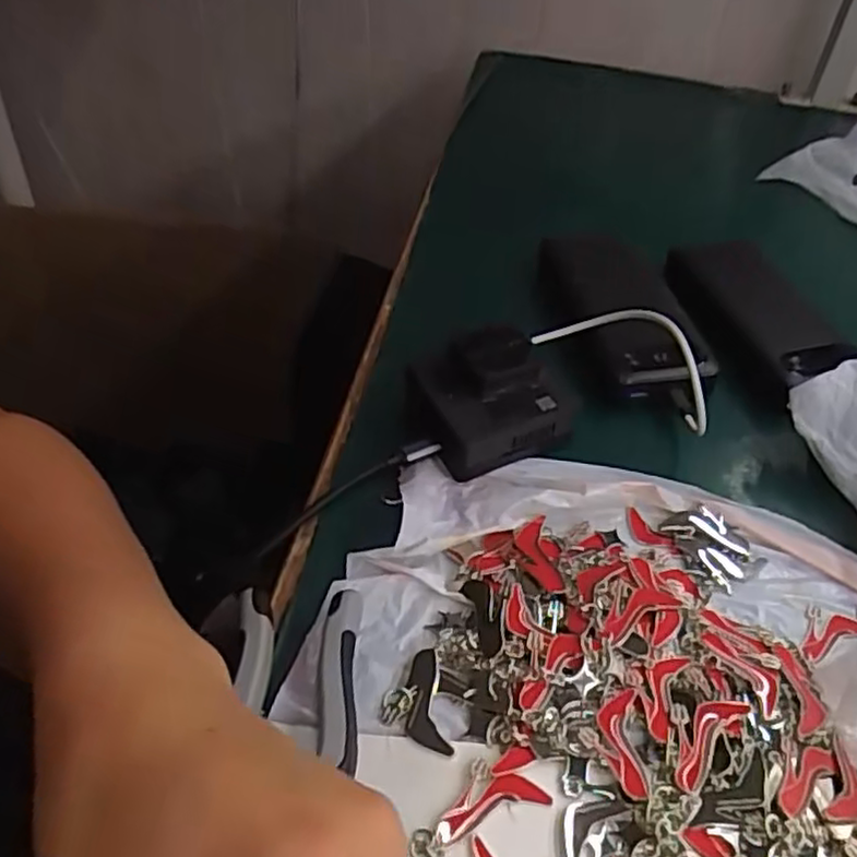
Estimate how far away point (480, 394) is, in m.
0.394
